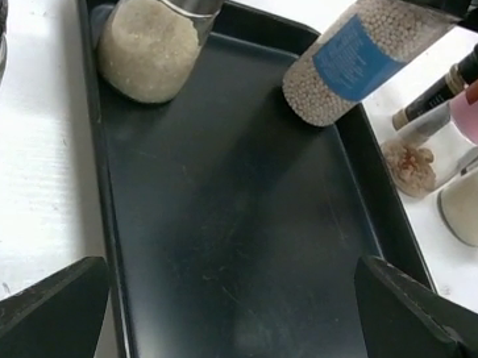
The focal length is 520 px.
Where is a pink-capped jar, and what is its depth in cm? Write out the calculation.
Position in the image: (437, 144)
Edge pixels: (434, 108), (469, 160)
Span in pixels = √((469 - 434)² + (160 - 108)²) = 63 px
Real span ≈ 5.2 cm
Distance from the camera = focal length × real span / span in pixels = 520 × 5.2 / 63 = 42.9 cm
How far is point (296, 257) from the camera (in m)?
0.349
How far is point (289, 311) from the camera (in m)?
0.323
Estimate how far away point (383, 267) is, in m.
0.128
